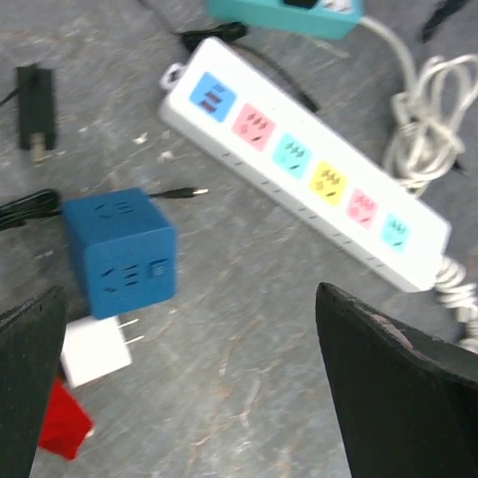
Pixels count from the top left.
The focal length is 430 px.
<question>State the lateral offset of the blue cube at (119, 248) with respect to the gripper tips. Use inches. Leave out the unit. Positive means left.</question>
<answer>1.7</answer>
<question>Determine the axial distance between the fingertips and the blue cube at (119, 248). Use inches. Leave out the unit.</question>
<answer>3.1</answer>
